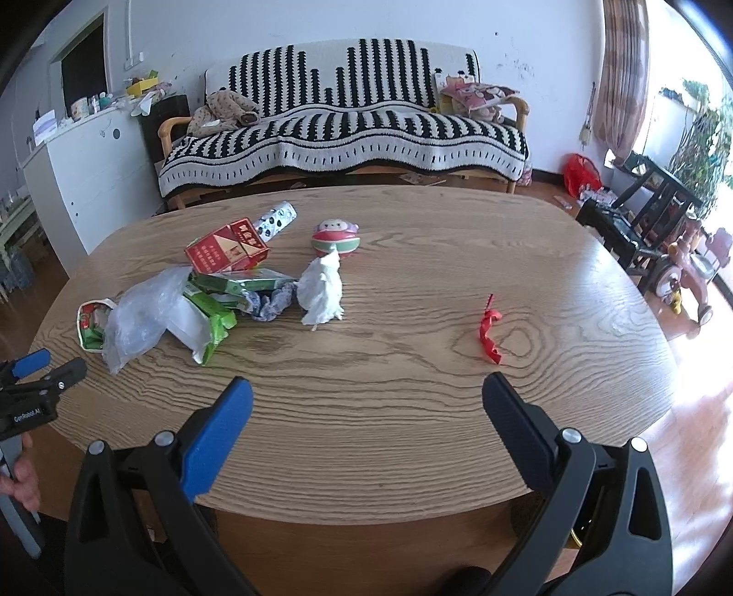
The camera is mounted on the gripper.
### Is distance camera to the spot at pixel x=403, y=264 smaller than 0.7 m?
yes

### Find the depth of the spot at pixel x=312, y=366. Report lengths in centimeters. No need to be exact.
26

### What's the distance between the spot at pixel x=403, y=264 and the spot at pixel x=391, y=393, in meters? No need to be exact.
0.18

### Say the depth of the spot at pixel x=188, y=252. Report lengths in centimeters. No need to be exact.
28

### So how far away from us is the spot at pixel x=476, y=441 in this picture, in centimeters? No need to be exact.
20

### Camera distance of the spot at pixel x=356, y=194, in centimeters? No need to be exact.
51

